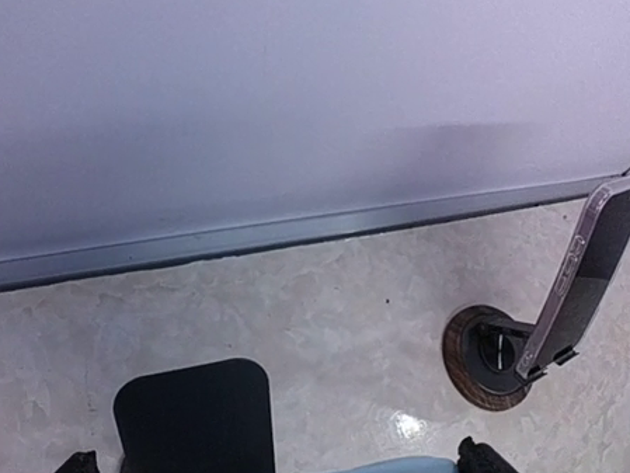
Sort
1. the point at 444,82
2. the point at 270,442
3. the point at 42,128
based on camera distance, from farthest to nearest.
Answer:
the point at 444,82 > the point at 42,128 > the point at 270,442

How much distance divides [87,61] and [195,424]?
178mm

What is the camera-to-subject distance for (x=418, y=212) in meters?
0.464

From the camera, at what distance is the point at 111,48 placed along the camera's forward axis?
8.55 inches

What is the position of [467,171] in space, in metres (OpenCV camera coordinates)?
(0.146, -0.061, 0.457)

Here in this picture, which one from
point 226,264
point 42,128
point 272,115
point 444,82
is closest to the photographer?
point 42,128

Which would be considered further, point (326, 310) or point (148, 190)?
point (326, 310)

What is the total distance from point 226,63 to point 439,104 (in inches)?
6.71

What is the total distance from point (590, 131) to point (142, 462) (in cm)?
52.4

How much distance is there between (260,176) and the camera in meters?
0.351

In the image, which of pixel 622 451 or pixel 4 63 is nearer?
pixel 4 63

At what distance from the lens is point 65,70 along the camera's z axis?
0.216 metres

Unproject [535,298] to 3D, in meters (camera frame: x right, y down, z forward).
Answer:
(0.215, 0.060, 0.450)

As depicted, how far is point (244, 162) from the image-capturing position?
0.331m

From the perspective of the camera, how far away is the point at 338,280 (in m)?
0.394

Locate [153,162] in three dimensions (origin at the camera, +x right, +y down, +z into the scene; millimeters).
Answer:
(-101, -47, 299)

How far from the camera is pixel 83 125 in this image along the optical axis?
0.251 meters

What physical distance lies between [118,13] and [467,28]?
0.695 feet

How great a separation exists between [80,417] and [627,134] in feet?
2.130

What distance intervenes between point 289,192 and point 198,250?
0.083 metres

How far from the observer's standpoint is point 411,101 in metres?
0.338

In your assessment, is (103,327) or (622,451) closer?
(103,327)

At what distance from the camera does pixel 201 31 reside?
9.03 inches
